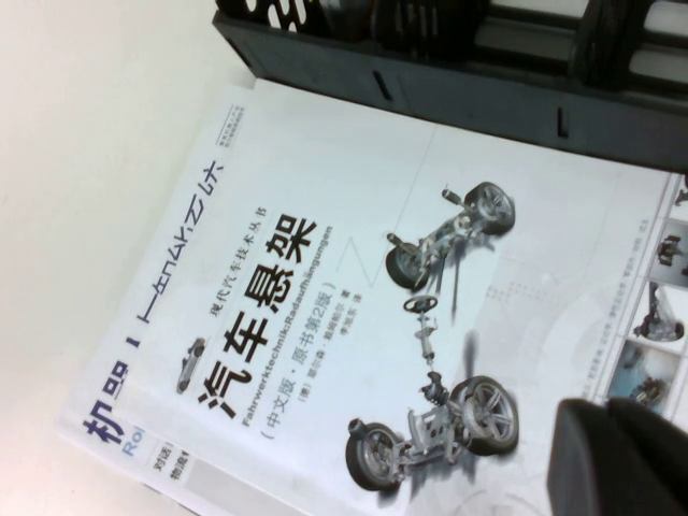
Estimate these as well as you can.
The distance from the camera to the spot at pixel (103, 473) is 34.0 centimetres.
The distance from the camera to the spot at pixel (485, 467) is 26.6 centimetres.
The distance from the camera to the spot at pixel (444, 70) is 26.1 centimetres.
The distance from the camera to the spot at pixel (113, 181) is 41.4 centimetres.
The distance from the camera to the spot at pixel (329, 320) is 30.3 centimetres.
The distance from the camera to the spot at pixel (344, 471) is 28.4 centimetres.
